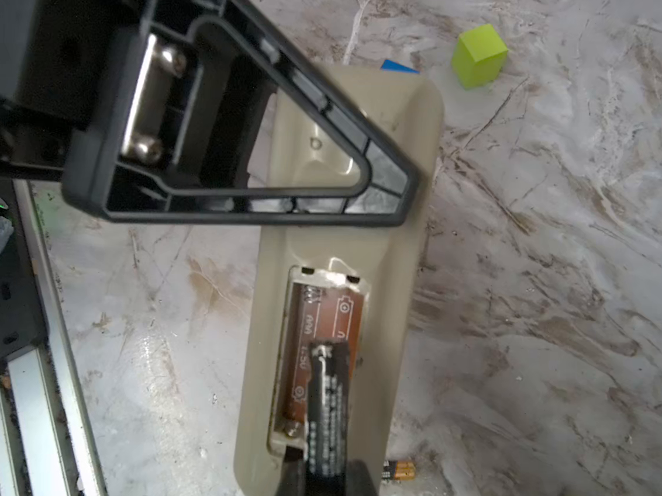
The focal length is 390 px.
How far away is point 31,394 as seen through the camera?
26.4 cm

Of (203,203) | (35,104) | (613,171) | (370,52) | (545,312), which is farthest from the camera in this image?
(370,52)

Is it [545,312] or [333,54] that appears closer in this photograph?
[545,312]

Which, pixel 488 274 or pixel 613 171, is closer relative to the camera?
pixel 488 274

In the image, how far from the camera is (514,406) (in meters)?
0.254

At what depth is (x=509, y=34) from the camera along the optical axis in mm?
366

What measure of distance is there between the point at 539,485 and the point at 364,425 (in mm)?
189

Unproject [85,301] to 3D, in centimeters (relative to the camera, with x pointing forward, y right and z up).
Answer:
(28.6, -18.0, -3.7)

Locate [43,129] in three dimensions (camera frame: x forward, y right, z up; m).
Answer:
(0.096, -0.070, 0.027)

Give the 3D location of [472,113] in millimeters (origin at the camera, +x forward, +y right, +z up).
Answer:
(336, 118, 106)

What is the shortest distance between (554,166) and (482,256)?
0.097 meters

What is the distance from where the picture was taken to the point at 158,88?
9.8 cm

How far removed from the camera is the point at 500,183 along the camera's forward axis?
312 millimetres

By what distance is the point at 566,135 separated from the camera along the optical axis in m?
0.327

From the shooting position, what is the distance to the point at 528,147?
1.060 feet

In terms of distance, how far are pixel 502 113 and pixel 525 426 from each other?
229mm

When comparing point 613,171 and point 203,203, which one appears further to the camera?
point 613,171

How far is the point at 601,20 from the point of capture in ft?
1.212

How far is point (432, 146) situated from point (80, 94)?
0.089 metres

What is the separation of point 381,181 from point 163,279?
0.235 metres

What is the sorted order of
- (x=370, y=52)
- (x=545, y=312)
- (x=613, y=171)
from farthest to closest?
(x=370, y=52), (x=613, y=171), (x=545, y=312)

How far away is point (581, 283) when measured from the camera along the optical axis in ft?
0.926

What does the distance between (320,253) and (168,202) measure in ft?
0.140
